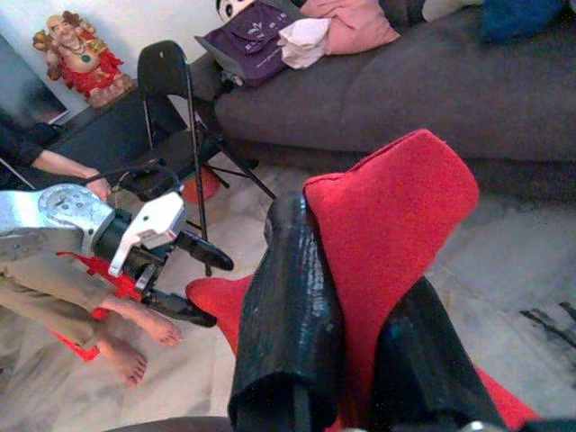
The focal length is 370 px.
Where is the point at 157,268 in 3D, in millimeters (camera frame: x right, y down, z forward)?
(-119, 56, 344)

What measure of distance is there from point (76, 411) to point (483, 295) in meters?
1.123

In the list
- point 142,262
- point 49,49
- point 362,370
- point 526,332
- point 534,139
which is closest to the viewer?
point 362,370

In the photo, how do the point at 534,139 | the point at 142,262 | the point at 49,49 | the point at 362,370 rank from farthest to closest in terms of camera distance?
1. the point at 49,49
2. the point at 534,139
3. the point at 142,262
4. the point at 362,370

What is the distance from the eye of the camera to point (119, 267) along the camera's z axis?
1.098 ft

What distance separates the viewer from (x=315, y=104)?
0.922 metres

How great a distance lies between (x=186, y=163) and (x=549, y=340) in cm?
96.4

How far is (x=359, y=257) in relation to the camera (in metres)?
0.060

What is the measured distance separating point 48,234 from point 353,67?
2.563ft

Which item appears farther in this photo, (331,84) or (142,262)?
(331,84)

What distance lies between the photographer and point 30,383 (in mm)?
1170

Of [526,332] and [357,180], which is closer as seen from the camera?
[357,180]

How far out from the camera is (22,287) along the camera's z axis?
869 mm

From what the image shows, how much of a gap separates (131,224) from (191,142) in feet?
2.520

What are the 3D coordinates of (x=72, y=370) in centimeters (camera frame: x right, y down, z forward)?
(-66.5, 50.8, 113.8)

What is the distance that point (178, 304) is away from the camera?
13.74 inches

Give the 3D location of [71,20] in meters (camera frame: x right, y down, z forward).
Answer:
(-0.787, -0.709, 1.346)

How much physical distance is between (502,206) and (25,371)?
5.202 ft

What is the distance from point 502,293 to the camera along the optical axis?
0.821m

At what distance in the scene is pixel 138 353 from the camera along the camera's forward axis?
1043 millimetres

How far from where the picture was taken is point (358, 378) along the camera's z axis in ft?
0.185

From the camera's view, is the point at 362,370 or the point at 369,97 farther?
the point at 369,97

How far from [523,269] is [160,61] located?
42.53 inches
